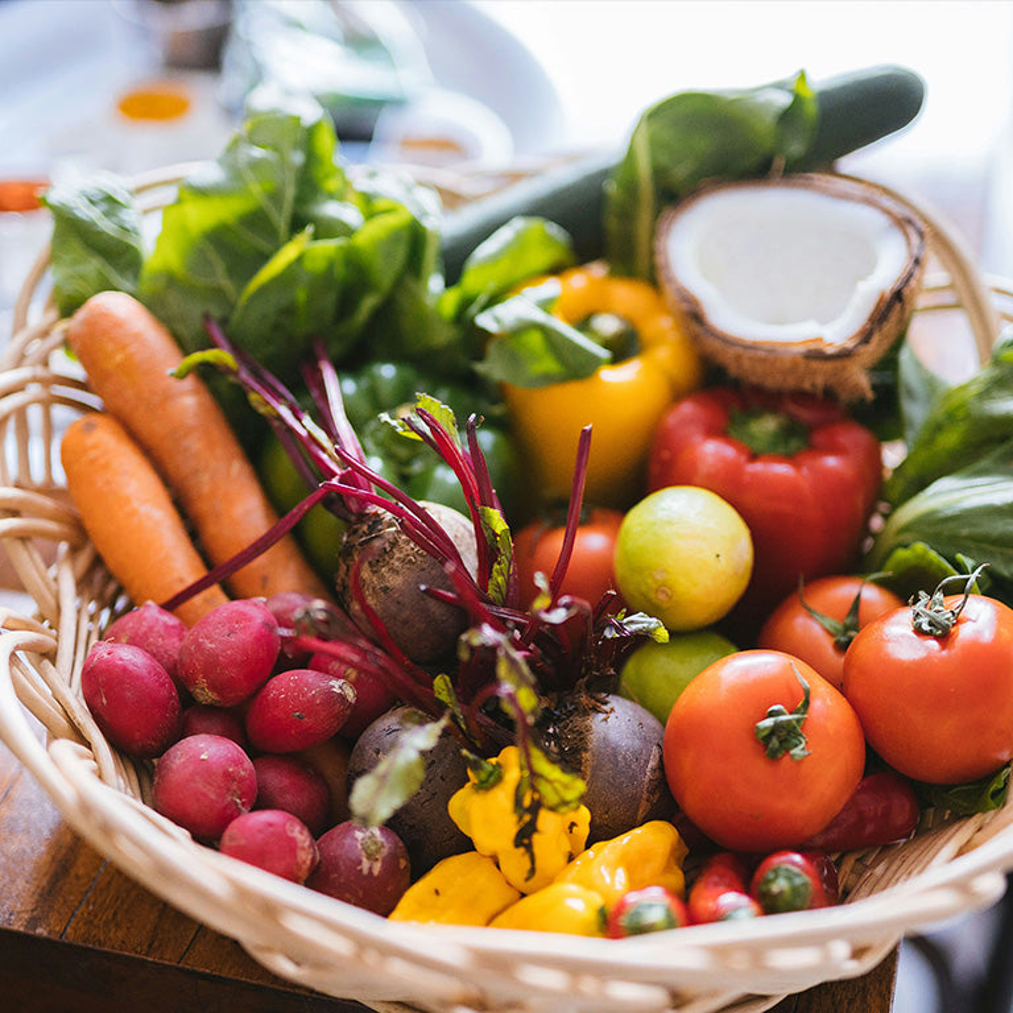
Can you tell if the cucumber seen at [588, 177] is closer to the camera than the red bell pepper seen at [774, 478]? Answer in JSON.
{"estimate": false}
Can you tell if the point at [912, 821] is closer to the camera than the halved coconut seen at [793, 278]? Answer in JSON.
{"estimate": true}
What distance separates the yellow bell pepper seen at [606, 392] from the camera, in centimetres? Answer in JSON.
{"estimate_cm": 59.6}
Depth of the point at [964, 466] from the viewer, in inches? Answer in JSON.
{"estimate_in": 22.2}
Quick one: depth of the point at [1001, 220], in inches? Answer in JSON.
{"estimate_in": 32.6}
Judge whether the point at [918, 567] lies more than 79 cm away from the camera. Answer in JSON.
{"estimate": false}
